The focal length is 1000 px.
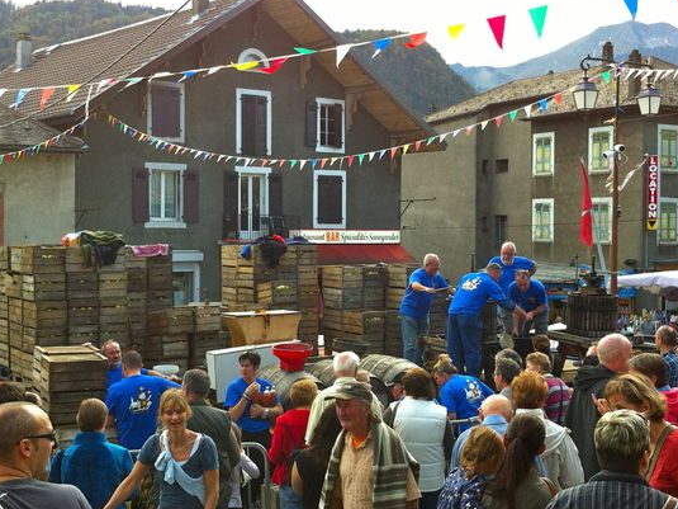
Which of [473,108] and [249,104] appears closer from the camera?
[249,104]

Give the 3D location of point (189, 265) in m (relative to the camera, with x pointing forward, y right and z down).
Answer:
(30.47, -4.53, 0.34)

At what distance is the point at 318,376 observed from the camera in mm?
13379

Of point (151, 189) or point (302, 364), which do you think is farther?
point (151, 189)

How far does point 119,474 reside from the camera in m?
6.86

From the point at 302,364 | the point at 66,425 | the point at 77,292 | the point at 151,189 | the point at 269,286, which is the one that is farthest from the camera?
the point at 151,189

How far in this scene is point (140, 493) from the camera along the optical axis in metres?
7.40

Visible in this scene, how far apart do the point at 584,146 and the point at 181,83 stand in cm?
1923

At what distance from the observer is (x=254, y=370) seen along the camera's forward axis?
377 inches

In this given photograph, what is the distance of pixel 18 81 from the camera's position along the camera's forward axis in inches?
1467

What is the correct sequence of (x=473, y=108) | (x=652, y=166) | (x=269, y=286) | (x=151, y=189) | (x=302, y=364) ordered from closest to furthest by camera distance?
(x=302, y=364)
(x=269, y=286)
(x=151, y=189)
(x=652, y=166)
(x=473, y=108)

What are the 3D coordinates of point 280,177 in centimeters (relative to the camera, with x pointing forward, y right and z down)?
(3225, -188, -249)

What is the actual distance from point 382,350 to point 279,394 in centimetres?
847

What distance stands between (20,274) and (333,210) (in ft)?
60.3

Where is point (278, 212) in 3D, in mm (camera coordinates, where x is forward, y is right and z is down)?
(32177, -1952, -1347)

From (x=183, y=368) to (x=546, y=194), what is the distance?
30.1m

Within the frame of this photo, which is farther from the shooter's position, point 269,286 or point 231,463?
point 269,286

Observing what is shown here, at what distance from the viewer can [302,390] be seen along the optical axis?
7474 millimetres

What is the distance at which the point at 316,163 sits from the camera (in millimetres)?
32809

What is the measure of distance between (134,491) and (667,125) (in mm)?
37578

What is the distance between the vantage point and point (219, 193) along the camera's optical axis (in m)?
31.3

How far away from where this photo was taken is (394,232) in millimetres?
33360

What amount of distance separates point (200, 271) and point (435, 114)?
22.8m
